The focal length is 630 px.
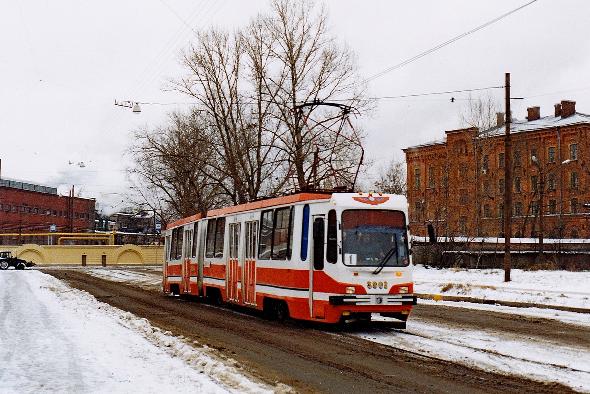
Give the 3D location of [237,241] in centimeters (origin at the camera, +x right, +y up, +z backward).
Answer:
(-158, -121, -1745)

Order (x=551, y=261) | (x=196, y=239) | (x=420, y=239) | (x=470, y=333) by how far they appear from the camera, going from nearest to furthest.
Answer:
(x=470, y=333) → (x=196, y=239) → (x=551, y=261) → (x=420, y=239)

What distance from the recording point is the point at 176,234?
80.6 ft

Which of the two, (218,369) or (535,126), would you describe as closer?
(218,369)

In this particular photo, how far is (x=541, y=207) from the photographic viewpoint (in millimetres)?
45312

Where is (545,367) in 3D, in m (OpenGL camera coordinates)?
(3.42, -2.31, -8.63)

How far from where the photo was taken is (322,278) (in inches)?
503

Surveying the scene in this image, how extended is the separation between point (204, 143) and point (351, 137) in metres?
11.2

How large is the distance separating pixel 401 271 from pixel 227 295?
6.58m

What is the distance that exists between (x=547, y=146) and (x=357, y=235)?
58895 millimetres

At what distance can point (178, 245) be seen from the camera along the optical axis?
24.2 m

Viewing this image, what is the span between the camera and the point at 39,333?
12320 mm

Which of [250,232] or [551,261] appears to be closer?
[250,232]

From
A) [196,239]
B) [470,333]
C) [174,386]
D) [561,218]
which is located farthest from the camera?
[561,218]

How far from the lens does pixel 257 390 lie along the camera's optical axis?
709 cm

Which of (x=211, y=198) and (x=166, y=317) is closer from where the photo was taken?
(x=166, y=317)

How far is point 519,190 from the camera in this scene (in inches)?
2633

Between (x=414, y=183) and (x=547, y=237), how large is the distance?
14860mm

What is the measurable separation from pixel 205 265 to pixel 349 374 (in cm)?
1264

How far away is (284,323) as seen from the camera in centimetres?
1460

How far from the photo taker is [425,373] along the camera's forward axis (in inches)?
324

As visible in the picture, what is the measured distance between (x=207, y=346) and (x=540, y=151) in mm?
62279

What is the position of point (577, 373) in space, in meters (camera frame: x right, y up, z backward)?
(3.67, -2.28, -8.21)
